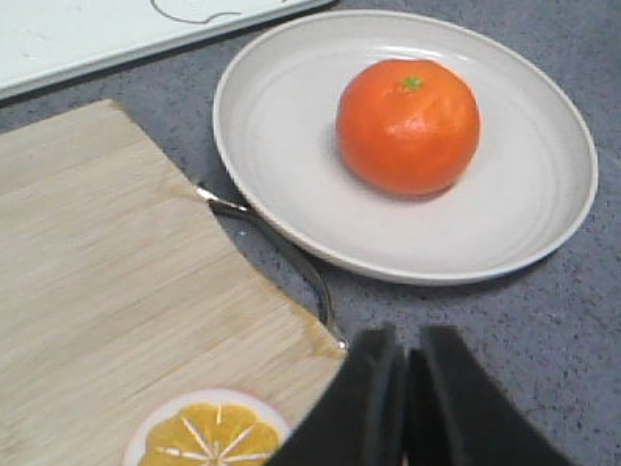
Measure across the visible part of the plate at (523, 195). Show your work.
Real span ≈ 19.3 cm
Edge pixels: (216, 97), (592, 199)
Span in the image = √((592 - 216)² + (199 - 97)²) = 390 px
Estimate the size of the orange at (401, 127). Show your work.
Real span ≈ 7.0 cm
Edge pixels: (336, 127), (479, 127)
Span in the image = 479 - 336 = 143 px
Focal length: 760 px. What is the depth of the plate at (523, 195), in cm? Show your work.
Distance from the camera = focal length · real span / span in the image = 760 · 19.3 / 390 = 37.6 cm
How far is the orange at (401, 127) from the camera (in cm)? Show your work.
Distance from the camera = focal length · real span / span in the image = 760 · 7.0 / 143 = 37.2 cm
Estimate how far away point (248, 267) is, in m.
0.325
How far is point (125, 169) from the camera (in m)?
0.348
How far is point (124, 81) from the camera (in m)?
0.412
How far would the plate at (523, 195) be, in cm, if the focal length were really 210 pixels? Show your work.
Distance from the camera = focal length · real span / span in the image = 210 · 19.3 / 390 = 10.4 cm
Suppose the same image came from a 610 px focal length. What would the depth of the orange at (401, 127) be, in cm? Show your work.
Distance from the camera = focal length · real span / span in the image = 610 · 7.0 / 143 = 29.9 cm
